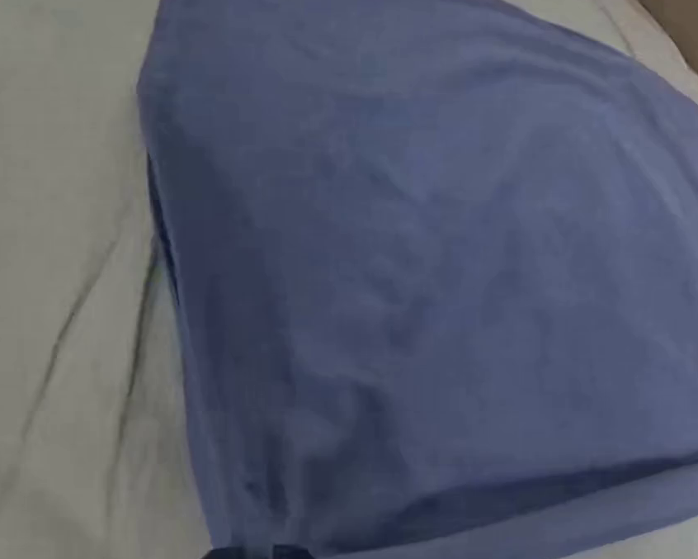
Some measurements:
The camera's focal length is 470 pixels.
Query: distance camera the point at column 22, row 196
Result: around 0.172 meters
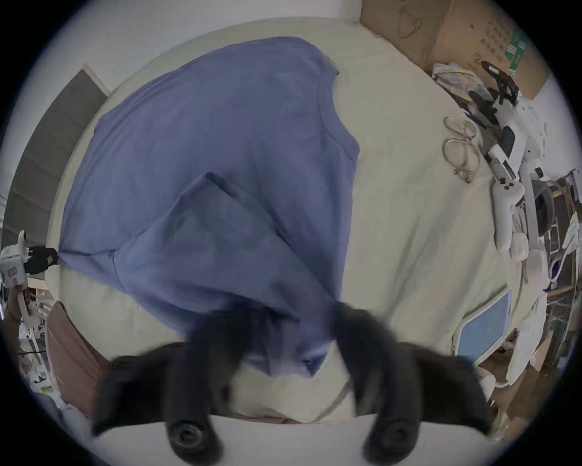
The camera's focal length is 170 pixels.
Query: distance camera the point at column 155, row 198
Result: around 0.196 meters
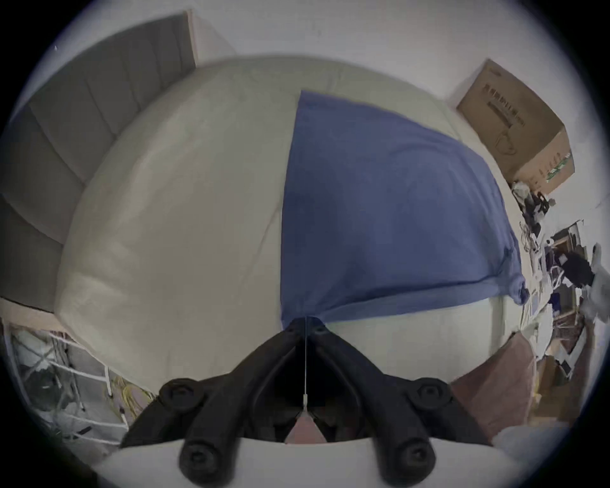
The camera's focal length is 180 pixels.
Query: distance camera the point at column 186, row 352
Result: around 0.150 meters
